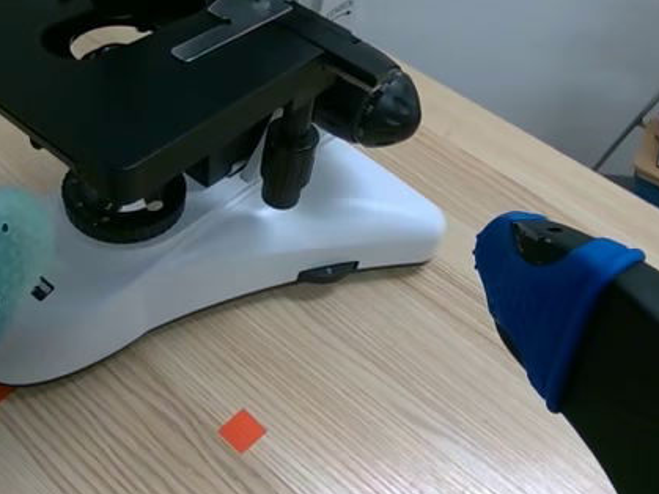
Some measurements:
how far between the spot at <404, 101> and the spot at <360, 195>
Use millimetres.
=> 89 millimetres.
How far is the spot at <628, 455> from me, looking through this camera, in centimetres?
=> 8.8 centimetres.
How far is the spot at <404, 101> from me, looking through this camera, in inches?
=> 13.3 inches.
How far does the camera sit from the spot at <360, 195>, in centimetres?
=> 41.1 centimetres.
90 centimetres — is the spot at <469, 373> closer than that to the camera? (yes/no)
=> Yes.
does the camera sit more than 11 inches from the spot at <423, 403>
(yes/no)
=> Yes.
